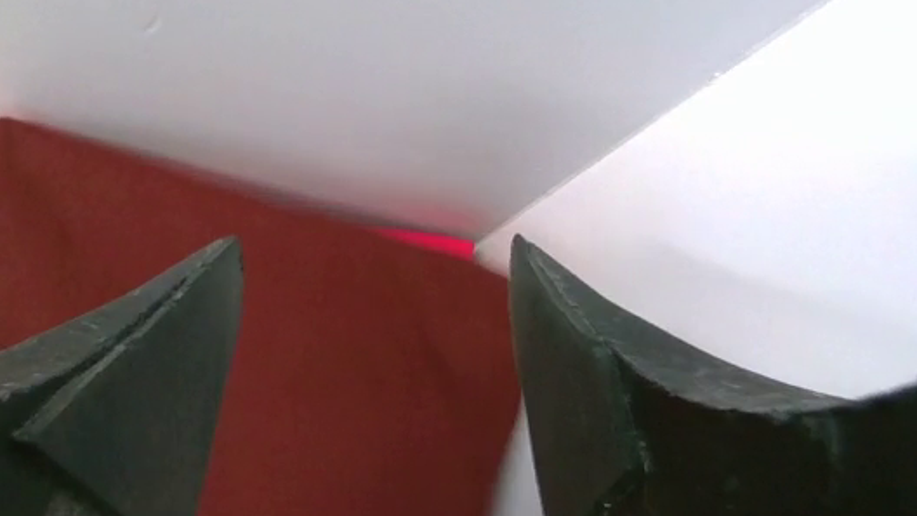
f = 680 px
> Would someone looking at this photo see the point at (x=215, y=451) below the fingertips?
Yes.
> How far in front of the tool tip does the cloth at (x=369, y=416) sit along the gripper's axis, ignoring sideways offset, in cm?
That'd be 2.8 cm.
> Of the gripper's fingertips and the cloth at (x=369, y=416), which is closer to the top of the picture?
The gripper's fingertips are nearer the top of the picture than the cloth at (x=369, y=416).
